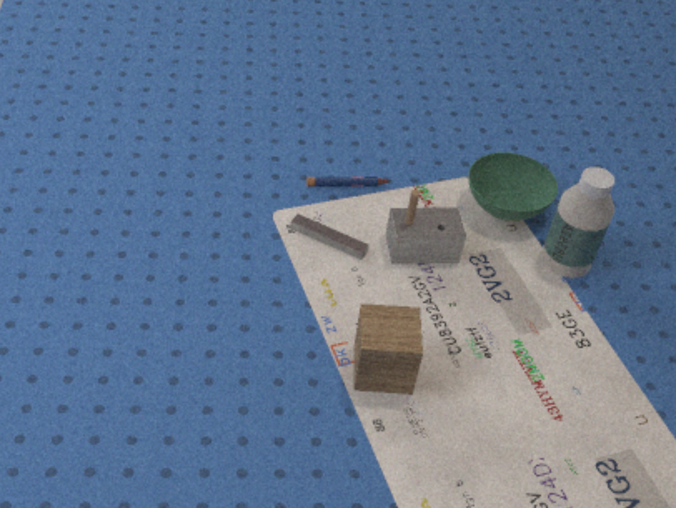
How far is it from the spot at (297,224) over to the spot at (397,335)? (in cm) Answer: 20.7 cm
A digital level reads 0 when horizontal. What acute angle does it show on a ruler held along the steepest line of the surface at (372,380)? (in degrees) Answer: 90°
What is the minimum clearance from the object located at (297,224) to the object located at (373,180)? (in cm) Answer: 5.2 cm
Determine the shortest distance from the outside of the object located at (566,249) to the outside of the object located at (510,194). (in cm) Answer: 1.9 cm
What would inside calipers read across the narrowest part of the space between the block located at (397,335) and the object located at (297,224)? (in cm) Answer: 11.1 cm
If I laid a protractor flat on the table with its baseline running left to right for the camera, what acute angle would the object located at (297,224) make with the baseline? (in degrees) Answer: 28°
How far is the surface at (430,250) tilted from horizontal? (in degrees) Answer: 90°
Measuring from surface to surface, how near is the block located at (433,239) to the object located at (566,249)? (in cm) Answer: 8.6 cm
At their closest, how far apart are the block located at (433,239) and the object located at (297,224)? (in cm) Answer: 2.1 cm
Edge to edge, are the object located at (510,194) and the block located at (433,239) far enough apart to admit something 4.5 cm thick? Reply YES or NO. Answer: NO
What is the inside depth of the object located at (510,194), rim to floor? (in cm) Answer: 3.4 cm
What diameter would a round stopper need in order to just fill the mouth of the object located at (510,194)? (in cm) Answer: 9.2 cm
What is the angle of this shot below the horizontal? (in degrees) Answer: 45°
